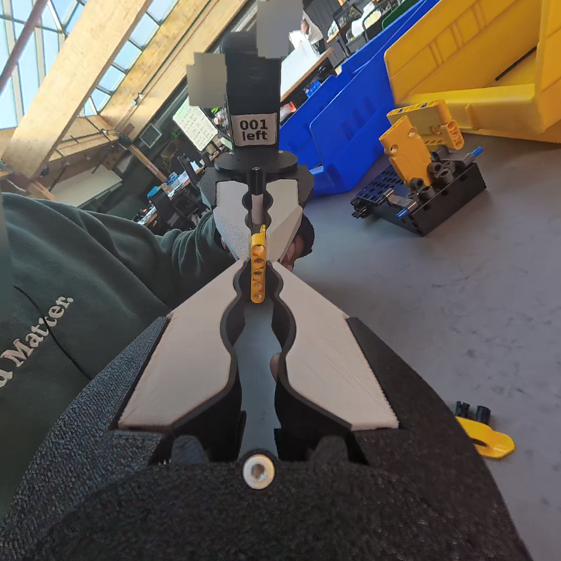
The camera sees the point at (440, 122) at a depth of 22.4 cm.
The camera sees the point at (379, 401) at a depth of 6.9 cm.
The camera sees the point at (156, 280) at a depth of 39.6 cm.
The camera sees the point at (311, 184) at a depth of 22.3 cm.
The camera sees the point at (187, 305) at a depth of 9.8 cm.
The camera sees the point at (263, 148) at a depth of 26.8 cm.
